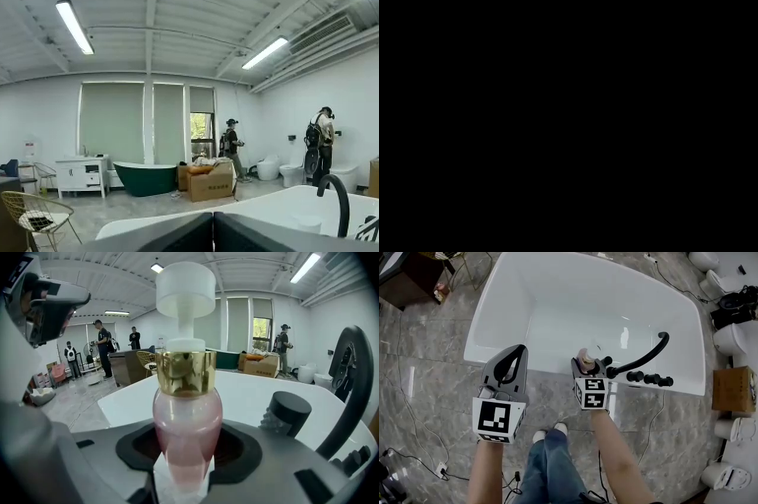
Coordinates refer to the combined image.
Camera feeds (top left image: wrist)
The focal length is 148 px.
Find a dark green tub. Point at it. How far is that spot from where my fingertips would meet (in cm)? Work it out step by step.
Where the fingertips would meet: pixel (219, 209), depth ≈ 11.0 cm
Dark green tub: pixel (147, 177), depth ≈ 254.0 cm
Forward = object depth − fingertip depth = 254.0 − 11.0 = 243.0 cm
Right of the fingertips ≈ -112.7 cm
Down from the fingertips ≈ 60.4 cm
Total distance = √(forward² + right² + down²) = √(243.0² + (-112.7)² + 60.4²) = 274.6 cm
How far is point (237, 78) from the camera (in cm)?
370.5
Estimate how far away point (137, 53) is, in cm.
254.8
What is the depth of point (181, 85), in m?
3.538
